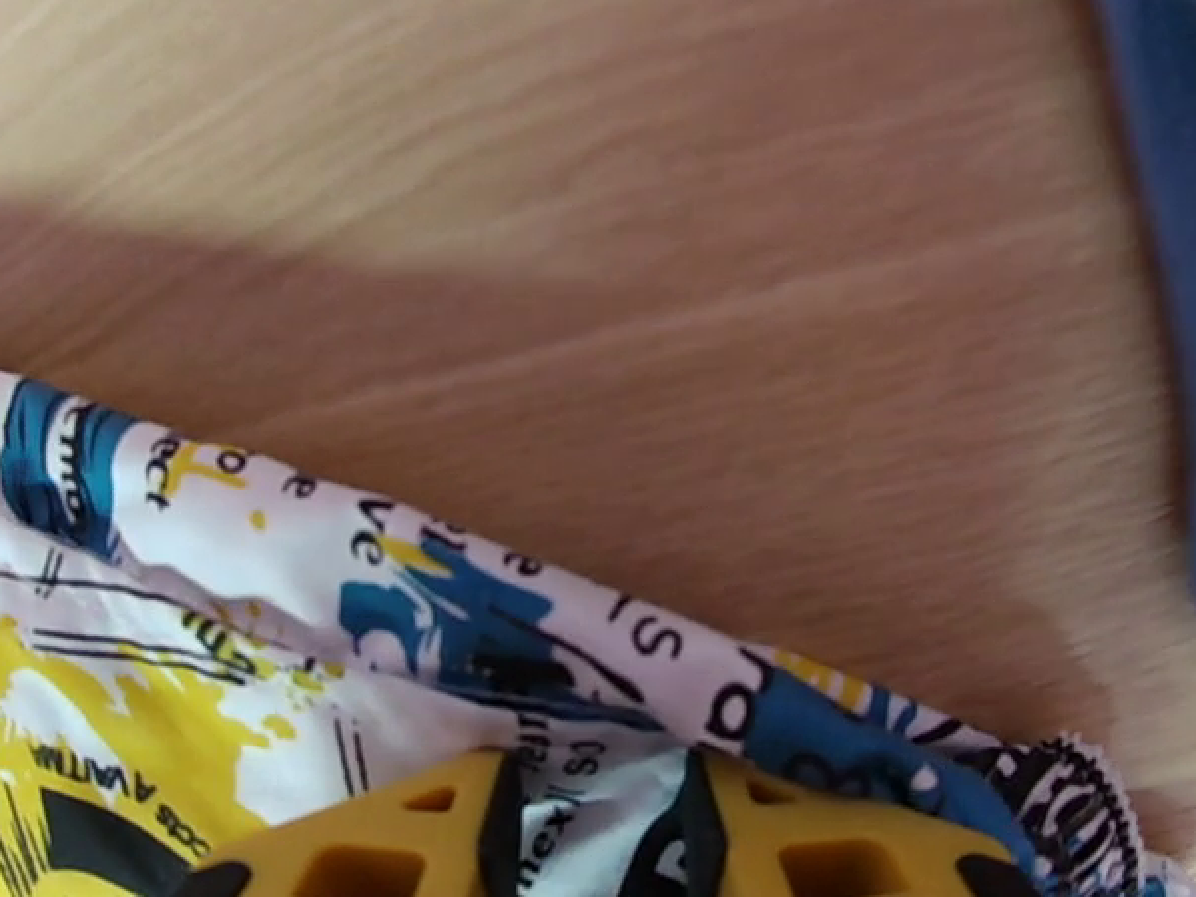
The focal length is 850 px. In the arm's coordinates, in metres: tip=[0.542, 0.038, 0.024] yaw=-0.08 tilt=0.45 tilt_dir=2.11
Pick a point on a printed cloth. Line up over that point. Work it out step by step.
Printed cloth: pixel (168, 636)
Where the gripper would land: (612, 785)
Offset right in the image ~ -0.054 m
Offset up in the image ~ 0.015 m
Image right, in the arm's axes = (cos(yaw), sin(yaw)) = (cos(-0.08), sin(-0.08)) = (0.997, -0.080)
Image up, in the arm's axes = (-sin(yaw), cos(yaw)) = (0.080, 0.997)
Move = offset right * image right + offset up * image up = -0.054 * (0.997, -0.080) + 0.015 * (0.080, 0.997) = (-0.053, 0.019) m
Target = tip + move = (0.542, 0.038) + (-0.053, 0.019) = (0.489, 0.057) m
Distance to move = sqrt((-0.053)**2 + 0.019**2) = 0.056 m
Lined up before the move (within 0.02 m)? 0.056 >= 0.02, so no
